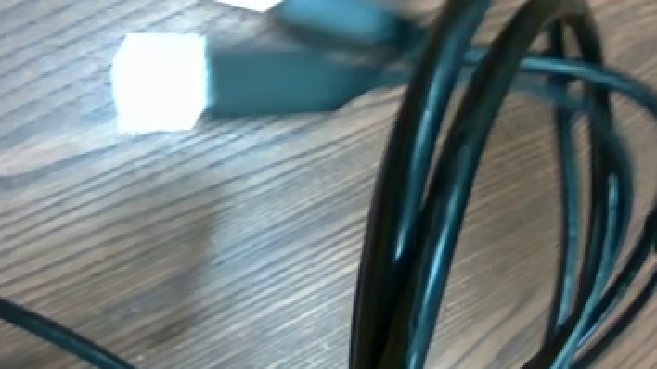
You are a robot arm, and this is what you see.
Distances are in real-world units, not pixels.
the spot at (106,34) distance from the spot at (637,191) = 0.284 metres
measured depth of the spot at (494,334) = 0.298 metres
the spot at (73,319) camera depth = 0.245 metres
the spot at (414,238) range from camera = 0.086 metres
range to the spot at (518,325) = 0.302 metres
